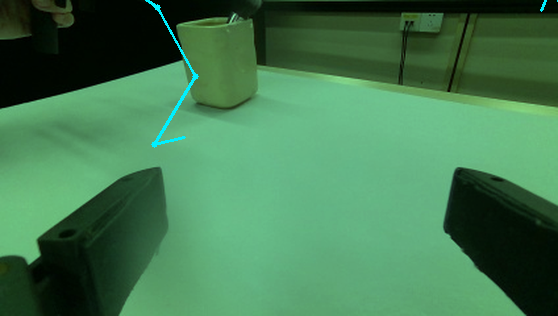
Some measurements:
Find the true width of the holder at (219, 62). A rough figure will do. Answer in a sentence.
The real-world width of the holder at (219, 62) is close to 4in.
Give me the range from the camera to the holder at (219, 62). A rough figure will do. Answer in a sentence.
Relative to the camera, the holder at (219, 62) sits at a depth of 14in.
